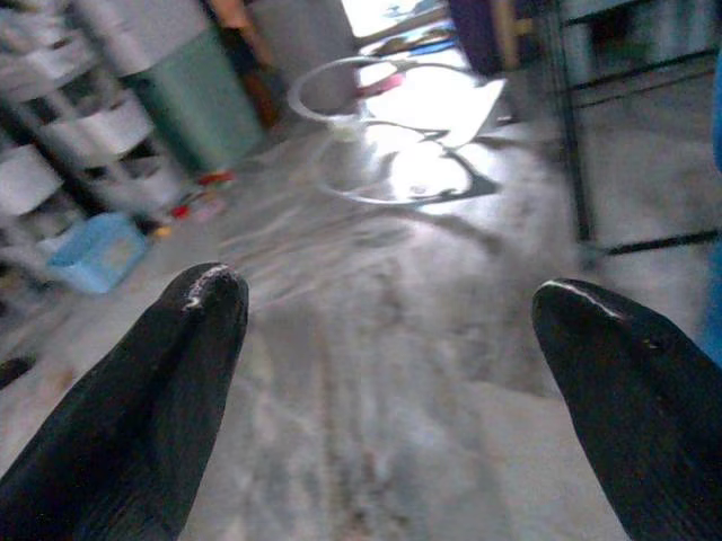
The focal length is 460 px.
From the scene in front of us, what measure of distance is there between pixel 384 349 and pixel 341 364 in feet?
0.33

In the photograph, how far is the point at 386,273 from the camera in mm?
1180

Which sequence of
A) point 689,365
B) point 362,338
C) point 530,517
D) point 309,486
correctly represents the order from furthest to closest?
point 362,338 > point 309,486 > point 530,517 > point 689,365

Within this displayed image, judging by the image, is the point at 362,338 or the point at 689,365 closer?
the point at 689,365

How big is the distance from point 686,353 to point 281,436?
0.95 meters

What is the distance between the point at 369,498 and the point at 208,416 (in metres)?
0.81

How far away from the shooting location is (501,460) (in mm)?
769

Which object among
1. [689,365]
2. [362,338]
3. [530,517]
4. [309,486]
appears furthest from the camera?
[362,338]

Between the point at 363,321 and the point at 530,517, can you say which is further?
the point at 363,321

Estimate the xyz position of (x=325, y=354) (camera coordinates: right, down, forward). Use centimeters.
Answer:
(-9.5, 19.7, 105.2)

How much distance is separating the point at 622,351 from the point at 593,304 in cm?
1.2

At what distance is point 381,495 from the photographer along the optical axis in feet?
2.60

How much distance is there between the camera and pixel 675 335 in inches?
2.82

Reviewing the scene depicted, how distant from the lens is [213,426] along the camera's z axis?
8.1 cm

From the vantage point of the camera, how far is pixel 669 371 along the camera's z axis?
6.5 cm

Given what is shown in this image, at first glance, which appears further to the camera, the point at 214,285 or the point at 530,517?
the point at 530,517

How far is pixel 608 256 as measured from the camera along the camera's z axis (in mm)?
977

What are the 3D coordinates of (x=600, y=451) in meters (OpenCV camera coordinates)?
(0.040, 0.031, 0.078)

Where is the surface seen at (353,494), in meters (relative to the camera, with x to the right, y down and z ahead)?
(-0.023, 0.399, 0.807)

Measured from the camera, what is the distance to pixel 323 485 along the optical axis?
83.5 centimetres

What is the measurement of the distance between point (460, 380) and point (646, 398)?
85.8cm

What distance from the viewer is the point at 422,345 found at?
38.48 inches

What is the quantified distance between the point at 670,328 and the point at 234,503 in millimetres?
952
